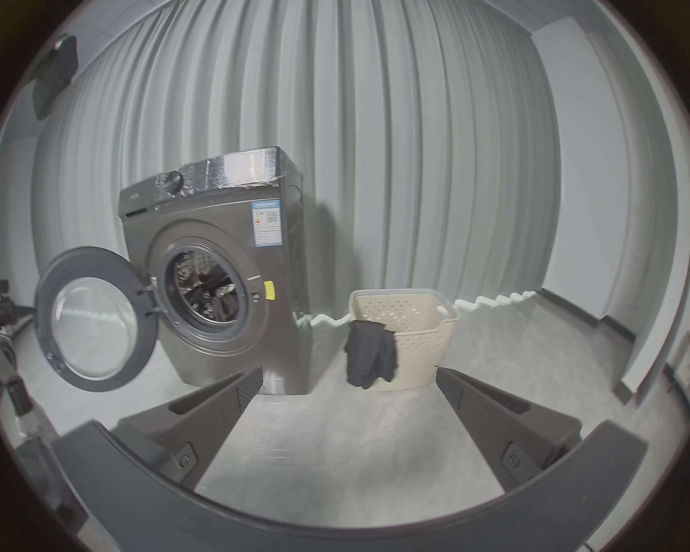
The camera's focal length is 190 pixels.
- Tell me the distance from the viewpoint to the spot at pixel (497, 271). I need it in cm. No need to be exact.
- 122cm.
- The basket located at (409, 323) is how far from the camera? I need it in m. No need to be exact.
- 0.84m.
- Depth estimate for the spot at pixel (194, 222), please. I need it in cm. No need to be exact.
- 41cm.
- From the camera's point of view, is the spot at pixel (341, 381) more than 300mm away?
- Yes.
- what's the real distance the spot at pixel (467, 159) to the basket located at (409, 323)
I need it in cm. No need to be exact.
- 103cm.
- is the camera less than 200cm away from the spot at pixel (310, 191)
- Yes.
